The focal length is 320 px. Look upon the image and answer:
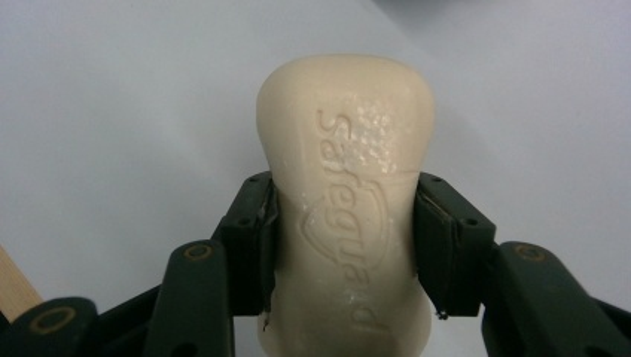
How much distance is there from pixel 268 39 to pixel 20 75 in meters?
0.132

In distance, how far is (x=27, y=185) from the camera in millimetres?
166

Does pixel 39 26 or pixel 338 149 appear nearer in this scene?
pixel 338 149

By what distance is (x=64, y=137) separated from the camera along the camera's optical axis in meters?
0.169

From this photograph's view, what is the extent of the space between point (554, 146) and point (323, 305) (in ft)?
0.594

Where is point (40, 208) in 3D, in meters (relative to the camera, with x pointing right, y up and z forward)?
(-0.141, -0.016, 0.165)

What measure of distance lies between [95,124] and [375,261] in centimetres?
16.9

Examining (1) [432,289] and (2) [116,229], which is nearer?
(1) [432,289]

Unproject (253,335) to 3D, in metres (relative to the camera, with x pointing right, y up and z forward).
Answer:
(-0.031, -0.081, 0.165)

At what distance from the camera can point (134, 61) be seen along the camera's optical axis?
0.573 ft

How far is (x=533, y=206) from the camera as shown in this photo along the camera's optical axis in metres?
0.181

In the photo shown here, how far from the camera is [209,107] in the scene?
17.5cm

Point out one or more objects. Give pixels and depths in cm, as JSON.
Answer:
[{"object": "soap bar", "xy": [346, 201], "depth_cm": 7.4}]

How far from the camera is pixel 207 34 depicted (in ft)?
0.586

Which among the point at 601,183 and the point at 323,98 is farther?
the point at 601,183

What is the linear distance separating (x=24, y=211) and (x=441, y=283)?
20.0cm

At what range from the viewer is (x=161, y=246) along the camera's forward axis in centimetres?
16.7

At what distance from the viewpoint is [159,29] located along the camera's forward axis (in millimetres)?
177
